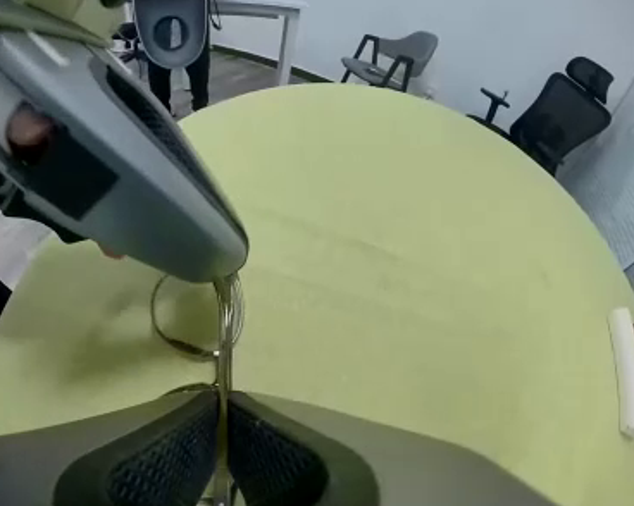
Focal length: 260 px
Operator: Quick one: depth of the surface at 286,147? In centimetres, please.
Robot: 26.0 cm
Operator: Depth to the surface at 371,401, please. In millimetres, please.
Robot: 141 mm
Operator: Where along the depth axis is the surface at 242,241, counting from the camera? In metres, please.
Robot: 0.099 m
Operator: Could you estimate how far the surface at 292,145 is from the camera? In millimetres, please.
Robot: 264 mm
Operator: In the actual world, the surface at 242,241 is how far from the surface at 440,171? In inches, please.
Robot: 12.1 in
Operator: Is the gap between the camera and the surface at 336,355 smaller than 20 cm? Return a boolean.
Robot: true
